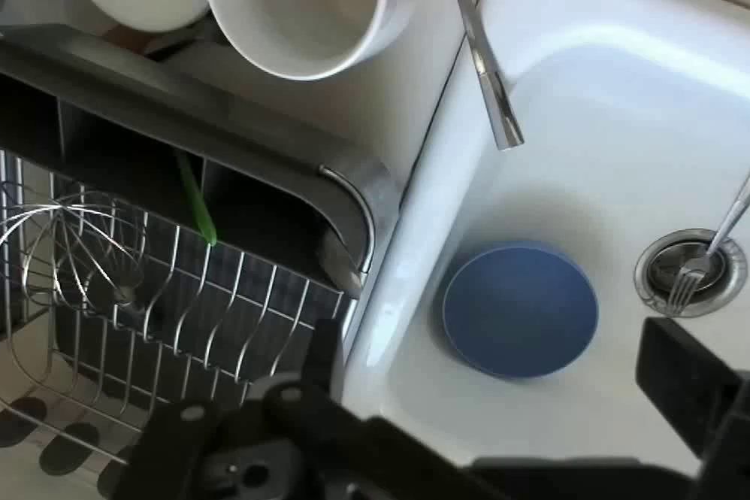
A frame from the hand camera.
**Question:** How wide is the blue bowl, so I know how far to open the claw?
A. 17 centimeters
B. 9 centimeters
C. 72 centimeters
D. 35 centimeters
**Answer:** A

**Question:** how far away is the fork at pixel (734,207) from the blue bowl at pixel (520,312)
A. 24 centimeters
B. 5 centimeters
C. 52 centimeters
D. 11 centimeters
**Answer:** A

